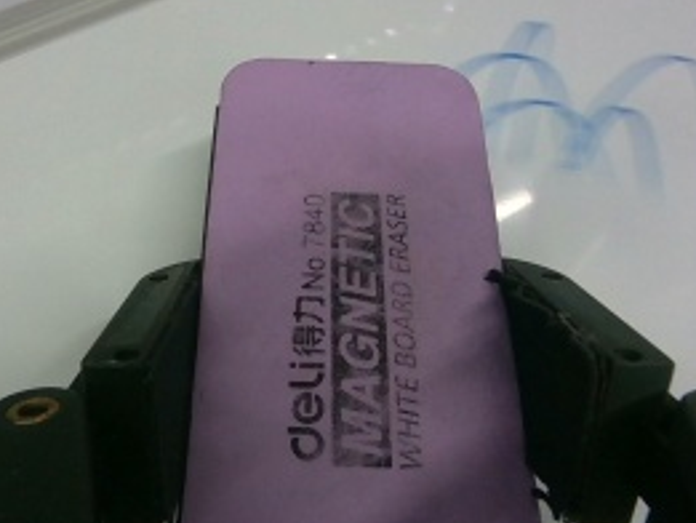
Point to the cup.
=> I can't find the cup in this picture.
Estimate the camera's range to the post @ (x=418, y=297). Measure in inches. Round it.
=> This photo doesn't show any post.
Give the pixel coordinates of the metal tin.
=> I don't see any metal tin in this image.
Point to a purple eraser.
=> (x=356, y=353)
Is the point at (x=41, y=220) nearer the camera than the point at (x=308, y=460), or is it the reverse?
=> That's the point at (x=308, y=460).
